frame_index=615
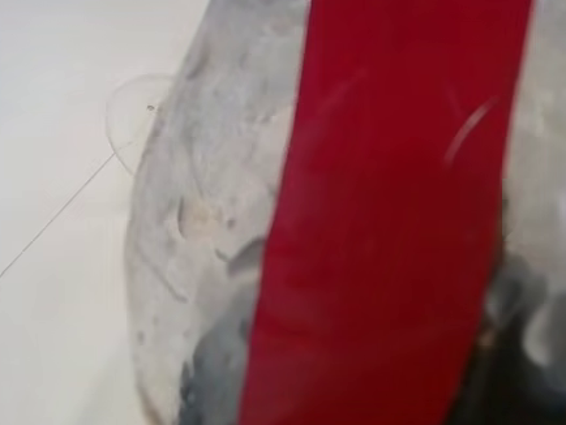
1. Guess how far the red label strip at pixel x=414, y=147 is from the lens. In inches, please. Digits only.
5.2
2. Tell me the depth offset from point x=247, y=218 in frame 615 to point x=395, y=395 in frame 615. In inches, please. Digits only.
-2.0
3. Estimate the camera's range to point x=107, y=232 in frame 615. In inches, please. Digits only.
10.2
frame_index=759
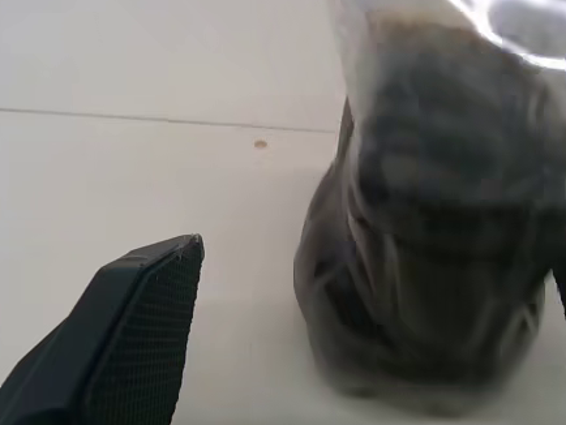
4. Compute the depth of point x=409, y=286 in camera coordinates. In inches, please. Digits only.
3.2
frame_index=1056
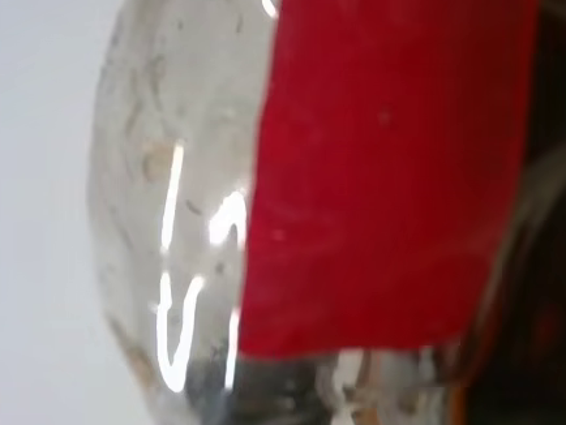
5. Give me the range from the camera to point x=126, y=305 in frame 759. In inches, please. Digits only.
2.8
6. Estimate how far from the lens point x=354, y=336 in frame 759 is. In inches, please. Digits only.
3.7
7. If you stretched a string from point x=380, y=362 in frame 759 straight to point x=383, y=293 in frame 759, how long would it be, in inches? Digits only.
0.7
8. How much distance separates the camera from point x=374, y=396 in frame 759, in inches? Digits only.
4.1
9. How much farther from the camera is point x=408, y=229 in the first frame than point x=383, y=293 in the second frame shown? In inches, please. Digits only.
1.2
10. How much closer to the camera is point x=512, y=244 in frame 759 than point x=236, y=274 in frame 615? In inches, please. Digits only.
1.8
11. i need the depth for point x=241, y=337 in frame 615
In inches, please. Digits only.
4.1
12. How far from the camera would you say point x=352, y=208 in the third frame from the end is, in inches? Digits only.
4.8
